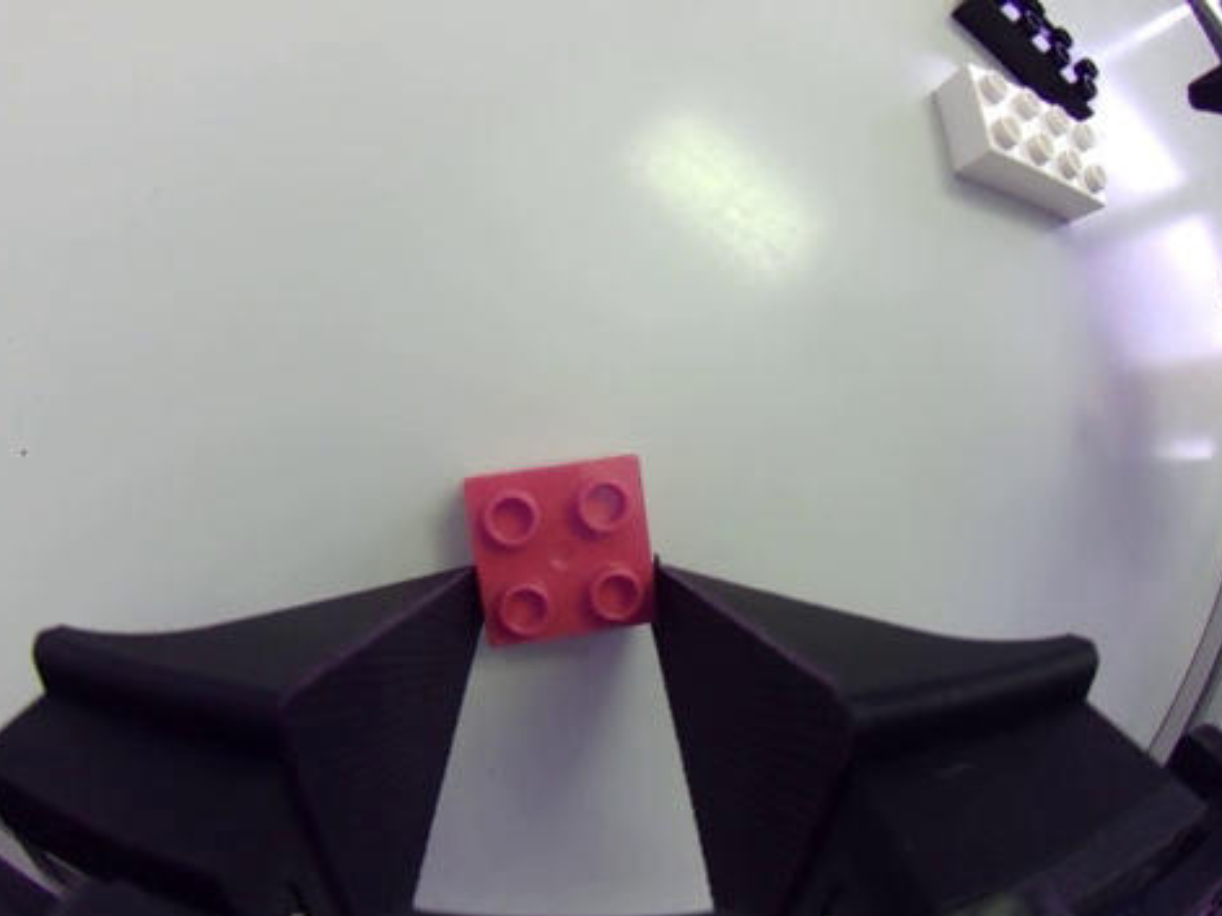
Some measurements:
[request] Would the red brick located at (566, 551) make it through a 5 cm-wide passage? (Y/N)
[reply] Y
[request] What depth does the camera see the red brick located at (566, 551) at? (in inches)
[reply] 4
